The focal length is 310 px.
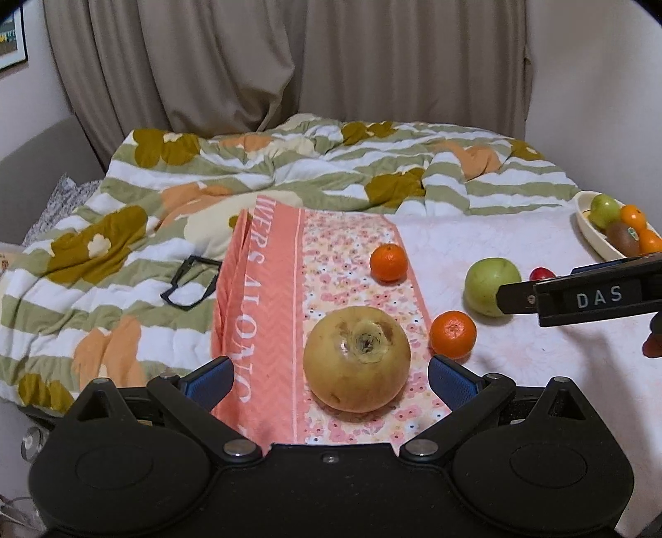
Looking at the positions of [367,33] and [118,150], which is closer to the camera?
[118,150]

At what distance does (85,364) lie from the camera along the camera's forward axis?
45.8 cm

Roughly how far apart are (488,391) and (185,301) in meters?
0.576

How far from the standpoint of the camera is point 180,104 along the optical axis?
100.6cm

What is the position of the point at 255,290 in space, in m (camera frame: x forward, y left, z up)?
(0.289, 0.072, -0.002)

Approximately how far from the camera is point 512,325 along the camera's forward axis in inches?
9.52

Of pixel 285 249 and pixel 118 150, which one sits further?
pixel 118 150

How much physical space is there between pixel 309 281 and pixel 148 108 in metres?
1.328

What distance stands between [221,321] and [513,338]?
24.7 centimetres

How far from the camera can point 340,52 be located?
3.414 feet

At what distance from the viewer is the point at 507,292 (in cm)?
16.9

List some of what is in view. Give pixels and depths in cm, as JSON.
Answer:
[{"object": "coral flowered towel", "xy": [281, 298], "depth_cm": 28.3}, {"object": "striped floral quilt", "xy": [289, 166], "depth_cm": 83.9}, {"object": "yellow-brown pear", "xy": [356, 358], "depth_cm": 17.5}]

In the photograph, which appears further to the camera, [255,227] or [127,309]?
[127,309]

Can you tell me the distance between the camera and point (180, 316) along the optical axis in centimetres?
52.0

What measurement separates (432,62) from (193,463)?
152.5cm

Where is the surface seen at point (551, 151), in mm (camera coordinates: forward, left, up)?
(1003, -967, 604)

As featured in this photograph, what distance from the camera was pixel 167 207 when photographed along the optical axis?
724 mm

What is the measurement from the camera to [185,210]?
699mm
